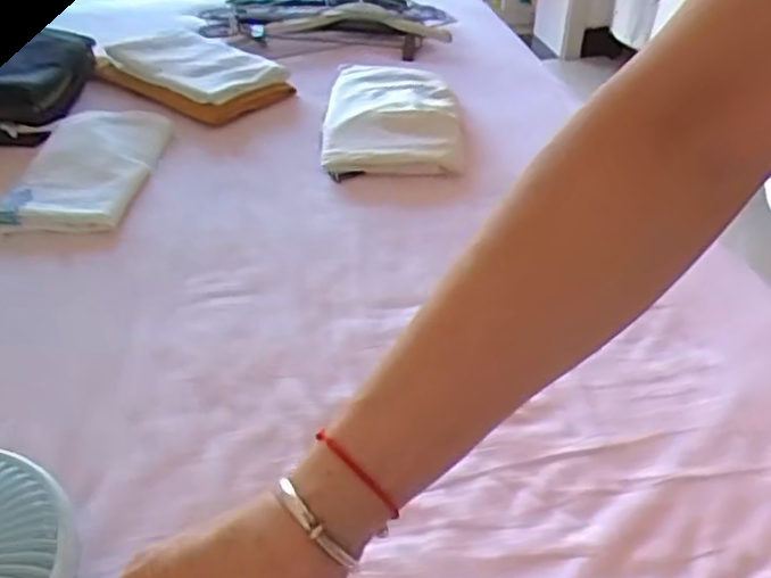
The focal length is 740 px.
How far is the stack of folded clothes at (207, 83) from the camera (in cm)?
107.7
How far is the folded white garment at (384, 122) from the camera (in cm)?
99.6
